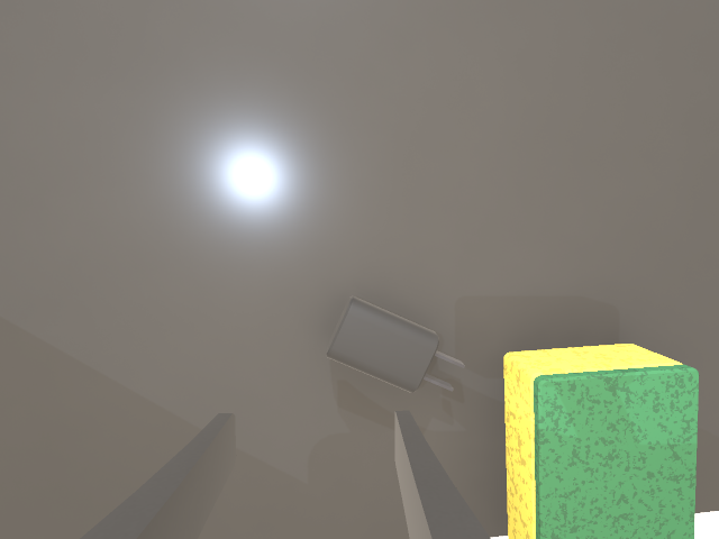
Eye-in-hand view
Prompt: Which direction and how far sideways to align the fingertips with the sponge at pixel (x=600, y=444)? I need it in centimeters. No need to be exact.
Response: 12 centimeters right to line up with the sponge at pixel (x=600, y=444).

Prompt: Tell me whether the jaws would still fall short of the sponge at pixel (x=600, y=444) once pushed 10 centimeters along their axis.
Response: No

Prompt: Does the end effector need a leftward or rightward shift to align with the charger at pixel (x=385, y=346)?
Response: Looks like right.

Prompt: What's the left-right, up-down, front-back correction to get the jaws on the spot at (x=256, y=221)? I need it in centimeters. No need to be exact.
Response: Approximately 4 centimeters left, 6 centimeters up and 9 centimeters forward.

